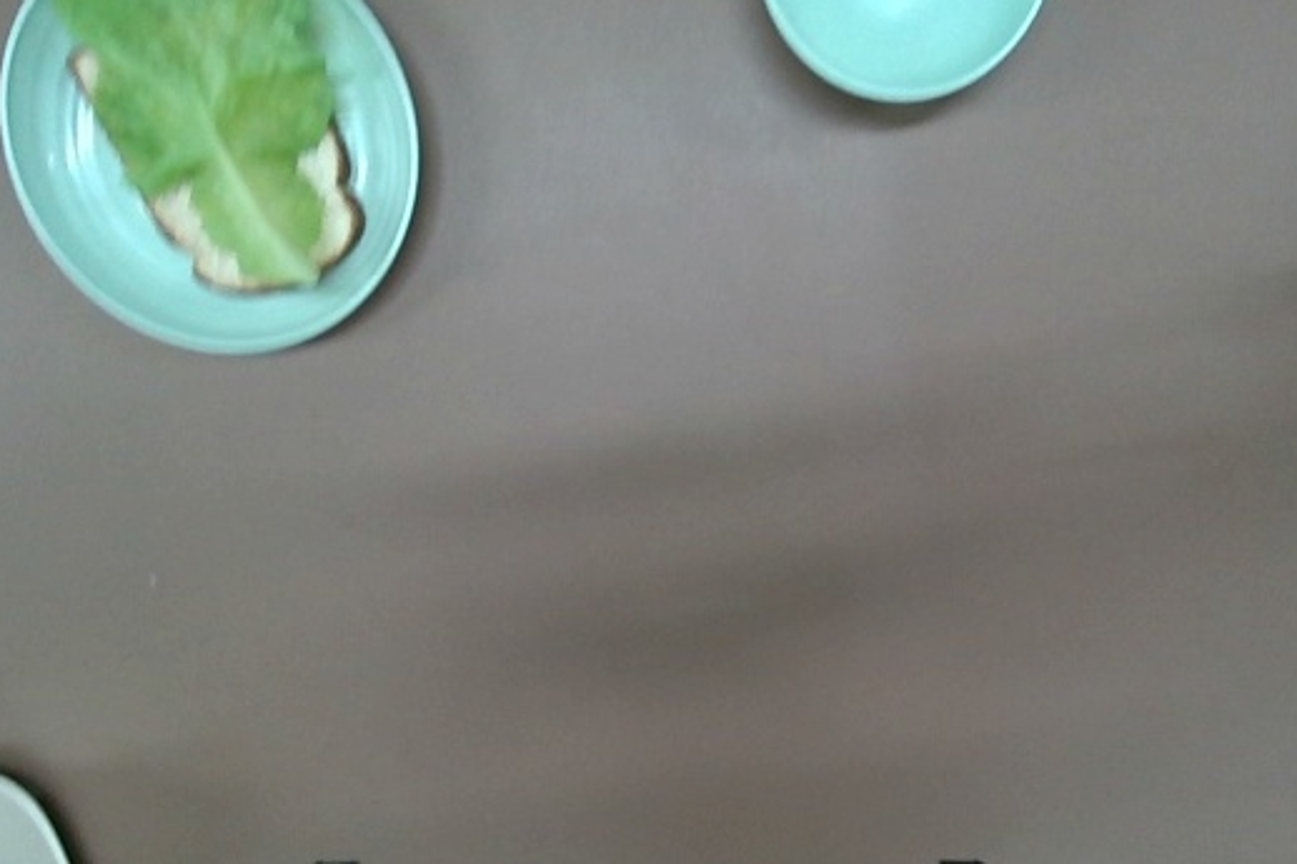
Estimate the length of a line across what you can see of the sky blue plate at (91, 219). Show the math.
True size ~ 20.2 cm
Edge pixels: (3, 131), (416, 131)
Apparent size = 416 - 3 = 413 px
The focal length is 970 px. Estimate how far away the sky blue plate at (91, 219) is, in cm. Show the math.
Depth = focal length * true size / apparent size = 970 * 20.2 / 413 = 47.4 cm
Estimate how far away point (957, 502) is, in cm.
54.5
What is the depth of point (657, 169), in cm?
49.9
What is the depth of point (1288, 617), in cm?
56.6
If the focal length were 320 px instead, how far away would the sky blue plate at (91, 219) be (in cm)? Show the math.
Depth = focal length * true size / apparent size = 320 * 20.2 / 413 = 15.7 cm
